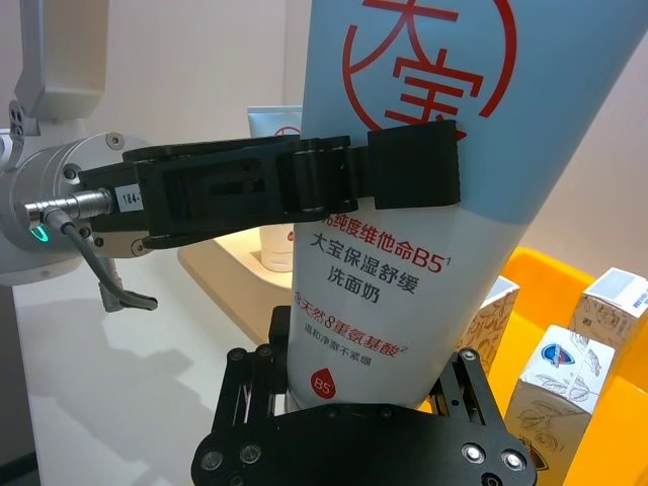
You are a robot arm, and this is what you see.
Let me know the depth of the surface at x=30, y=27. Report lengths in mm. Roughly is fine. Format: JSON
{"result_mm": 164}
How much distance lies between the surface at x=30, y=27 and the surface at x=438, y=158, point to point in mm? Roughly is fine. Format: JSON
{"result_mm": 183}
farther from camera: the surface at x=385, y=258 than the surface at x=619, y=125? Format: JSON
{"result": false}
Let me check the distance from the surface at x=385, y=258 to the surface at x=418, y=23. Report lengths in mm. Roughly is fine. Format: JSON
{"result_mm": 51}
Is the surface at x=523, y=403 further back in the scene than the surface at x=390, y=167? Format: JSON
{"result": true}
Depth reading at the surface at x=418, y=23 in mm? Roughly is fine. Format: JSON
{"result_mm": 75}
